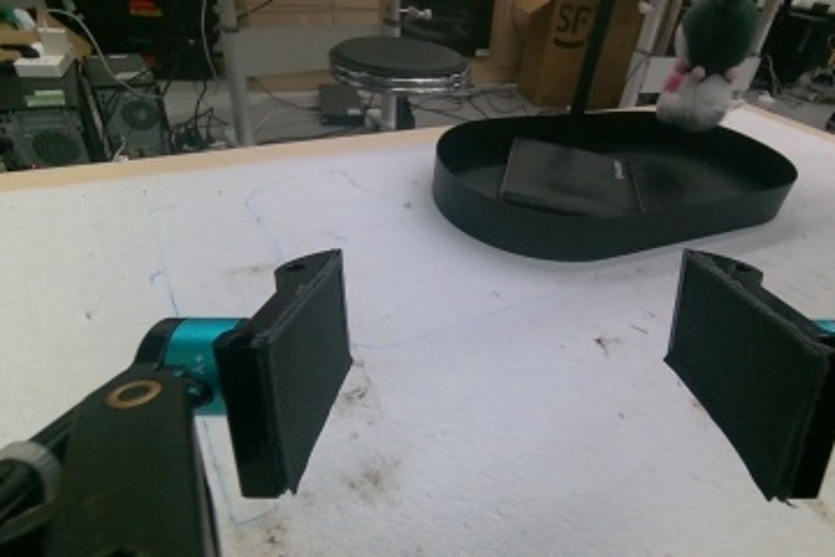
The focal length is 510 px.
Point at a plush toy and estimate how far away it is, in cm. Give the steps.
Position in the image: (713, 38)
Edge pixels: (675, 50), (736, 71)
Span in the image = √((736 - 675)² + (71 - 50)²) = 65 px
Physical span ≈ 5.1 cm
Distance from the camera = focal length · physical span / span in the image = 510 · 5.1 / 65 = 40.0 cm
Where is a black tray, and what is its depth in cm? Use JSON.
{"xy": [713, 179], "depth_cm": 43.2}
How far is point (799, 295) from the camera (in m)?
0.30
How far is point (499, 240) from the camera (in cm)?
29.7
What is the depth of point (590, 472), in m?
0.19
